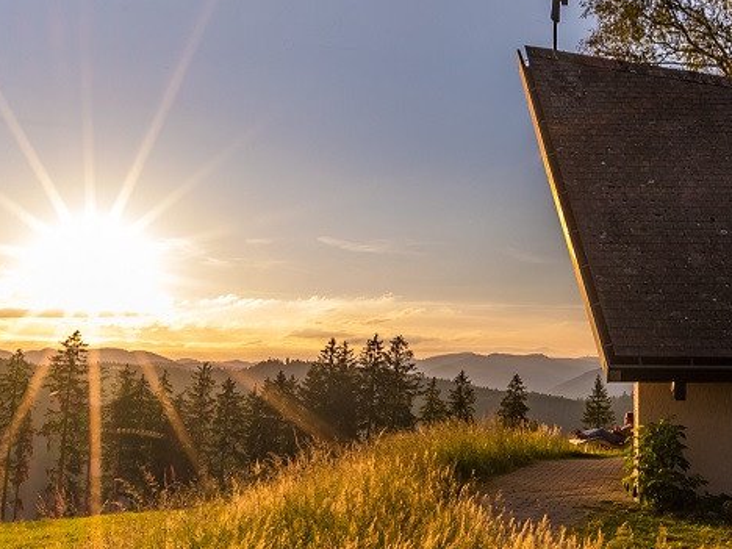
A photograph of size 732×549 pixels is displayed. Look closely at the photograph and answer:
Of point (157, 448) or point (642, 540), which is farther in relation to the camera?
point (157, 448)

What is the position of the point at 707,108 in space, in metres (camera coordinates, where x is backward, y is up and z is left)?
(-15.11, 3.01, -6.24)

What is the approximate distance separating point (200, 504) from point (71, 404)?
6126cm

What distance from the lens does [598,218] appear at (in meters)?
13.1

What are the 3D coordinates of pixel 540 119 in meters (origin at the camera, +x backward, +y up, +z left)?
(-14.45, 2.60, -2.98)

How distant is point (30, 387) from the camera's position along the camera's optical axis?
7022 cm

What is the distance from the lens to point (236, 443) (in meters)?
66.3

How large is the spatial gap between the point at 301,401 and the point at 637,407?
57.6m

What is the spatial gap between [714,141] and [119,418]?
6356cm

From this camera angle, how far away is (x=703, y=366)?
11399mm

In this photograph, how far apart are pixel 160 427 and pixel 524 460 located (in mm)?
60330

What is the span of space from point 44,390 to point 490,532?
2636 inches

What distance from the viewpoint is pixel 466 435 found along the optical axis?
16.7 m

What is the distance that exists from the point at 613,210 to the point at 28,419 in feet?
201

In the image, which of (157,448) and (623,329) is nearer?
(623,329)

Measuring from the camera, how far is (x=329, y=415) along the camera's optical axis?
68.0 meters

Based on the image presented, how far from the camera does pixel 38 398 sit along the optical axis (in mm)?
70583

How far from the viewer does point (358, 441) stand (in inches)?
650

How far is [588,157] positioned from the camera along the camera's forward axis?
14.0 m

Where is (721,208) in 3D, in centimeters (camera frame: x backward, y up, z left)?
(-1338, 104, -573)
